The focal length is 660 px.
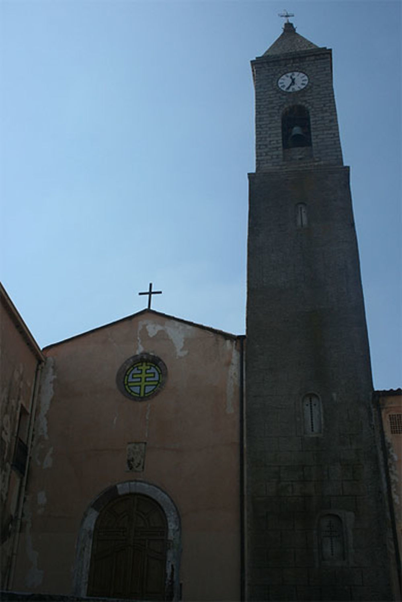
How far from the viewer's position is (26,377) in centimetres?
1570

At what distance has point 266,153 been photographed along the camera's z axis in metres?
19.0

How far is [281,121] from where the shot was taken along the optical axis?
19828 mm

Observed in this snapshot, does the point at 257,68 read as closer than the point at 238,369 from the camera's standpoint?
No

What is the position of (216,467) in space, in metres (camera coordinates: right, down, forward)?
(0.33, 3.64, 14.40)

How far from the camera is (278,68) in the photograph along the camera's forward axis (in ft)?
68.8

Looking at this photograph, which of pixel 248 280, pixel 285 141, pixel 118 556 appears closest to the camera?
pixel 118 556

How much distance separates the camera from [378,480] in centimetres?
1338

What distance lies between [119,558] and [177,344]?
5.07 m

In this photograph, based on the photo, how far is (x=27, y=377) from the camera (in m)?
15.8

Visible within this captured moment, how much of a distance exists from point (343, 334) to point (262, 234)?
11.8 feet

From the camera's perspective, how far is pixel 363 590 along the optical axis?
1241cm

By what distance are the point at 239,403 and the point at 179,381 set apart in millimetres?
1605

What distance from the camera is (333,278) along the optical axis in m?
16.2

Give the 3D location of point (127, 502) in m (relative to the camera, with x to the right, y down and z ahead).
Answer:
(-1.62, 4.43, 14.56)

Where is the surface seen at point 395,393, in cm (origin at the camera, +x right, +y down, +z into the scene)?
(416, 199, 1412)

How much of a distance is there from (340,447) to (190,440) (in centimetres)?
332

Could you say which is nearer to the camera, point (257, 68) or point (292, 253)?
point (292, 253)

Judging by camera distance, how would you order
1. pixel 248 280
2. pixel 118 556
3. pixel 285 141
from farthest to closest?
1. pixel 285 141
2. pixel 248 280
3. pixel 118 556

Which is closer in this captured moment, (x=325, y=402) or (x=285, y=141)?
(x=325, y=402)

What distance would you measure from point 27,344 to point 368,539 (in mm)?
8713

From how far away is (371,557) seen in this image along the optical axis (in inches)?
499

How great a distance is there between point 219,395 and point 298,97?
10.1 metres
